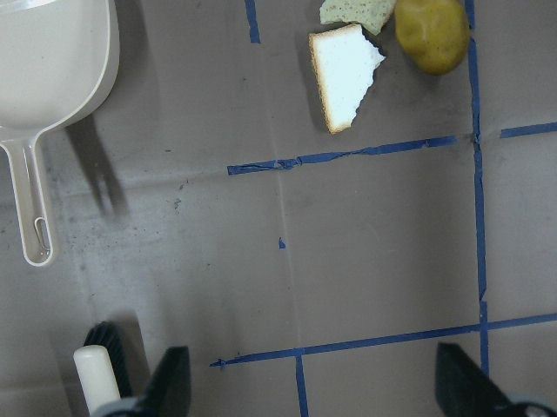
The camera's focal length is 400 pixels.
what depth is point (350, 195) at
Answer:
Roughly 47.3 cm
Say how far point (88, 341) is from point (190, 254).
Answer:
Roughly 16.6 cm
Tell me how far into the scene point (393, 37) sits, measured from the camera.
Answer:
Roughly 43.8 cm
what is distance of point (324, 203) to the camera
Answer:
Roughly 47.4 cm
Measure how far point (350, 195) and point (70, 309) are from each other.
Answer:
Roughly 36.4 cm
